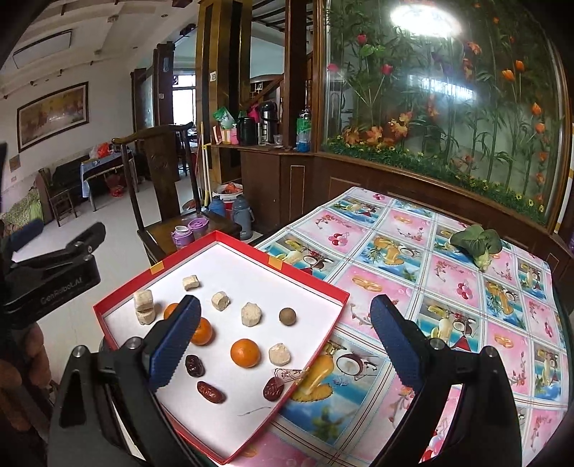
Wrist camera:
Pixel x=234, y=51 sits 158.7 cm from the camera.
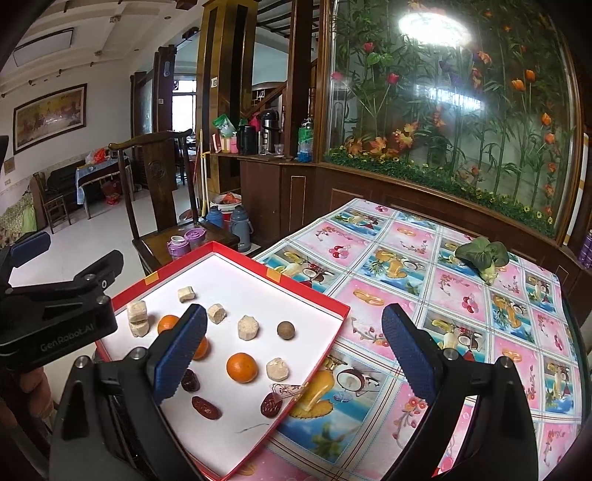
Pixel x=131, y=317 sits 21.3 cm from the camera.
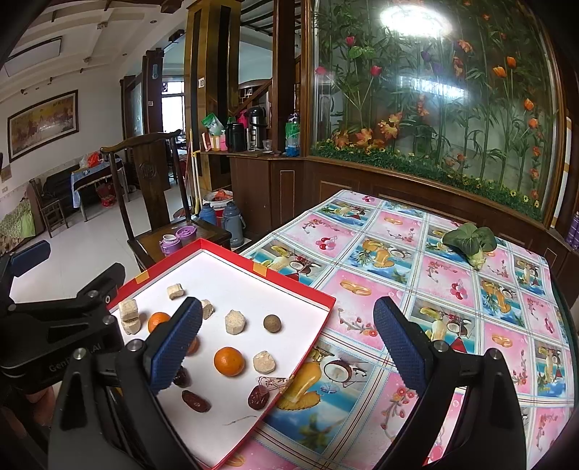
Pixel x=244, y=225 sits 182.7 cm from the camera.
